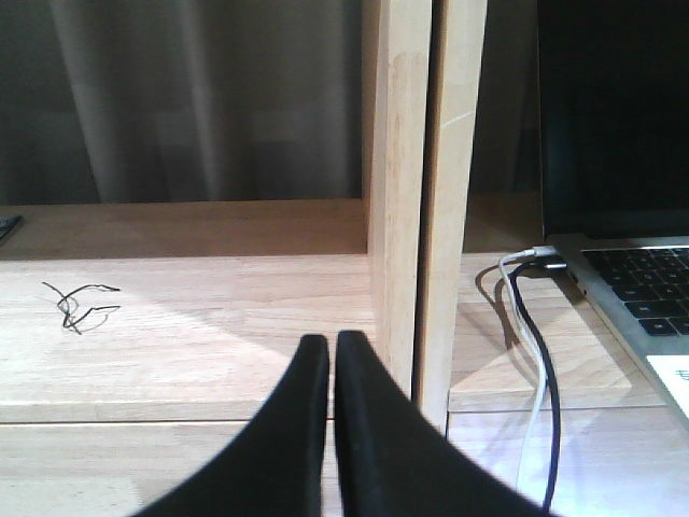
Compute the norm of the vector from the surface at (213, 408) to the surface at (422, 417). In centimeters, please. Straight-line distance, the surface at (213, 408) to the surface at (422, 417): 27.4 centimeters.
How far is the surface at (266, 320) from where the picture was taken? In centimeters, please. Along the camera's viewing axis, the surface at (266, 320) is 39.6 centimeters out.
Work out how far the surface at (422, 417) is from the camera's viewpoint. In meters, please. Measured from the camera, the surface at (422, 417) is 0.084 meters away.
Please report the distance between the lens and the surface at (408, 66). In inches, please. The range from the camera to the surface at (408, 66) is 9.4 inches.
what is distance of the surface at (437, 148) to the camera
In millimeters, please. The surface at (437, 148) is at a depth of 259 millimeters.
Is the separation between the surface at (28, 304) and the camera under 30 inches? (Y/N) Y
